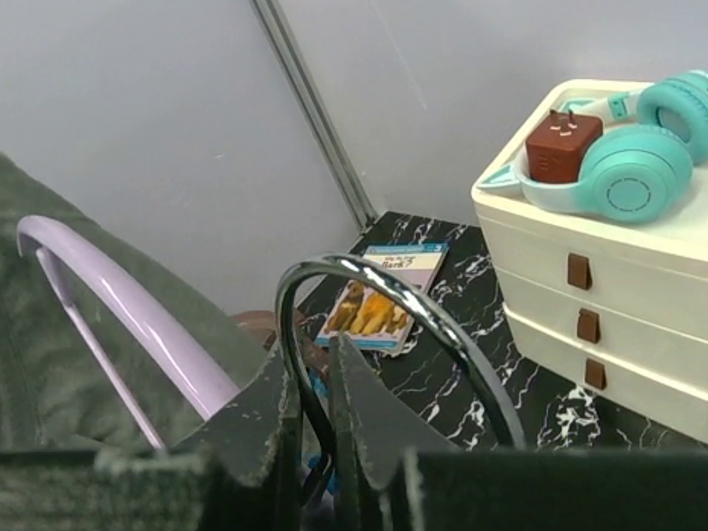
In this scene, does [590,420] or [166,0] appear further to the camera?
[166,0]

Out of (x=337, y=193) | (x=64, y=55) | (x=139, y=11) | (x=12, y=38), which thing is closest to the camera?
(x=12, y=38)

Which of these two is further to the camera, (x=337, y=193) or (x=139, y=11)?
(x=337, y=193)

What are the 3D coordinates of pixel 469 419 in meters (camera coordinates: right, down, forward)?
(0.142, 0.189, 0.739)

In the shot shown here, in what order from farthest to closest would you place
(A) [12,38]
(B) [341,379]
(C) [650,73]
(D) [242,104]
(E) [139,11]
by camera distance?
(D) [242,104]
(E) [139,11]
(A) [12,38]
(C) [650,73]
(B) [341,379]

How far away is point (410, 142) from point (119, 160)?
445 millimetres

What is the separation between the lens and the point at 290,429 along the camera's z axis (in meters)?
0.091

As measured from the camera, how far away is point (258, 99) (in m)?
0.966

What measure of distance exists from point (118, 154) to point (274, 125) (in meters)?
0.276

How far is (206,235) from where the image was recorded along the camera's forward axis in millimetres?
951

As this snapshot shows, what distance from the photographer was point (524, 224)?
601 mm

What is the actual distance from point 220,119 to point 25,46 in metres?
0.291

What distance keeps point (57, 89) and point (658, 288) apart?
0.729 meters

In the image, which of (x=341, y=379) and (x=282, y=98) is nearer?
(x=341, y=379)

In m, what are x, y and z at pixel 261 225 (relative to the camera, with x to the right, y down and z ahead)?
(-0.160, -0.068, 1.021)

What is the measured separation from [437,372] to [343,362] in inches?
28.08

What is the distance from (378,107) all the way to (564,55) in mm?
329

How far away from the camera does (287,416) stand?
93 mm

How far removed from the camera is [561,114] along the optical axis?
0.600 m

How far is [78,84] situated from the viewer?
2.519 ft

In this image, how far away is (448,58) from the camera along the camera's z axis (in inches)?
31.29

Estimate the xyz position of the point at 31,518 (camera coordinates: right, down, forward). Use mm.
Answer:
(-17, 14, 31)

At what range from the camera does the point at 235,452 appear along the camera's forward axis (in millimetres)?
77
